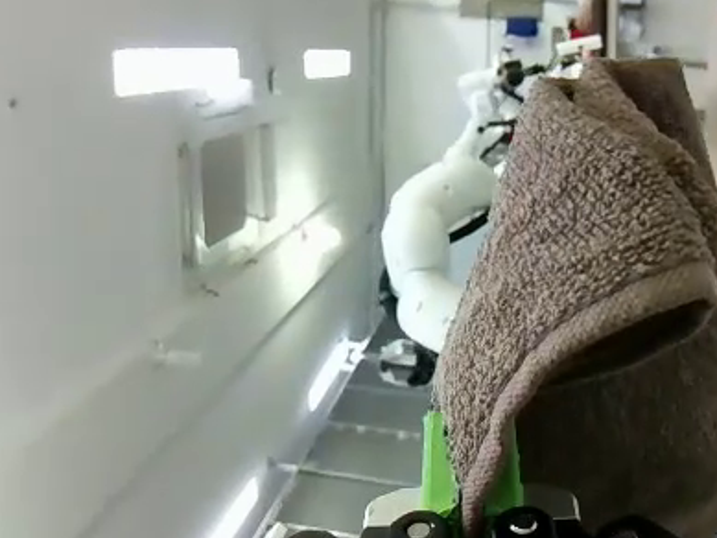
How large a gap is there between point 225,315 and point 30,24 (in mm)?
1872

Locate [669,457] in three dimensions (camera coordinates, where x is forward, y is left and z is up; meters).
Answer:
(0.148, -0.076, -0.046)

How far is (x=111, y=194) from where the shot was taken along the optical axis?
8.030 feet

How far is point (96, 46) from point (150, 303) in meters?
1.085

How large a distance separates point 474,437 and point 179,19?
301.2cm

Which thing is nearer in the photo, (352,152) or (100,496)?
(100,496)

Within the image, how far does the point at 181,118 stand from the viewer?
9.509ft

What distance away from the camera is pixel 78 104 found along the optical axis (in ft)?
7.228

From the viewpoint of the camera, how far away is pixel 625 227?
0.113 m

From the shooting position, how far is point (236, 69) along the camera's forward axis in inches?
132.00

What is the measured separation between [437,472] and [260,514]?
4.075m

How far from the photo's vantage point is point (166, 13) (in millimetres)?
2684

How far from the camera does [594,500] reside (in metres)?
0.151

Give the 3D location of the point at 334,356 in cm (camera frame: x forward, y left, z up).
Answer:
(528.1, 18.7, -69.2)

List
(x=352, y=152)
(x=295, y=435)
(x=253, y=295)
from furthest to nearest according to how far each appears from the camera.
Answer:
(x=352, y=152) → (x=295, y=435) → (x=253, y=295)

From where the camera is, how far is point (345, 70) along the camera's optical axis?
16.635 ft

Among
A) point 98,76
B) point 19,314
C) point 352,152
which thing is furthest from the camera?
point 352,152

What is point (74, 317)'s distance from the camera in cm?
226.7

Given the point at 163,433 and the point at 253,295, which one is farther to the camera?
the point at 253,295

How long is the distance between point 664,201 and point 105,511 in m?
2.737

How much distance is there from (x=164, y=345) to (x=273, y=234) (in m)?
1.252

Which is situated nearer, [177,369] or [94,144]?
[94,144]

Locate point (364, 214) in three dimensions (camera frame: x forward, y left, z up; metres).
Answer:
(5.671, -0.049, 0.459)
